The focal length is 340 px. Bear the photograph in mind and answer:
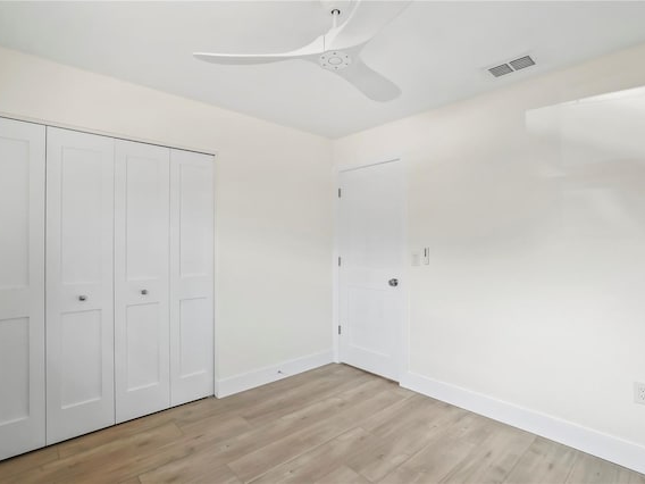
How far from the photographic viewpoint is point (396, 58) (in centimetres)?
214

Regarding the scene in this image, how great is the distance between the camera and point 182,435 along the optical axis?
2341 millimetres

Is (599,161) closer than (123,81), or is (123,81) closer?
(599,161)

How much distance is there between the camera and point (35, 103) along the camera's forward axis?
2.19 metres

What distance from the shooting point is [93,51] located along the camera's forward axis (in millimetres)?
2110

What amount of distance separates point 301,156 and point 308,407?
239cm

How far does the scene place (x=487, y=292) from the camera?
8.51 ft

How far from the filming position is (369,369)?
3.47 meters

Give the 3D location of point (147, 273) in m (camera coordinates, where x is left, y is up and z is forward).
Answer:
(1.33, -0.24, 2.61)

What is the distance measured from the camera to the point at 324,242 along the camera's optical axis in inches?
149

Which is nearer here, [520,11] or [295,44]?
[520,11]

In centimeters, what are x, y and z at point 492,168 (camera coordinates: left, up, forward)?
(-130, 56, 257)

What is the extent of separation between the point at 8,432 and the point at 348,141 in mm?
3536

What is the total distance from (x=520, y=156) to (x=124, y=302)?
121 inches

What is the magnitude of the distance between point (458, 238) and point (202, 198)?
2.16 meters

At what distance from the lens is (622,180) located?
2015mm

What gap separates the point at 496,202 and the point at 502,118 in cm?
63

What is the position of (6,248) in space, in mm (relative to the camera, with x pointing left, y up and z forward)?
(1909, -38, 2092)

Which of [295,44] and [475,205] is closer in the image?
[295,44]

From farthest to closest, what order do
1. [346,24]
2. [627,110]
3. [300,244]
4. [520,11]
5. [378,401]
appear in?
1. [300,244]
2. [378,401]
3. [627,110]
4. [520,11]
5. [346,24]

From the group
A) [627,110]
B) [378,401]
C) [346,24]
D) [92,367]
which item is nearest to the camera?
[346,24]

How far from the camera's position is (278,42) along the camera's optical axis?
1973mm

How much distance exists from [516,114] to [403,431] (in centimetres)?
241
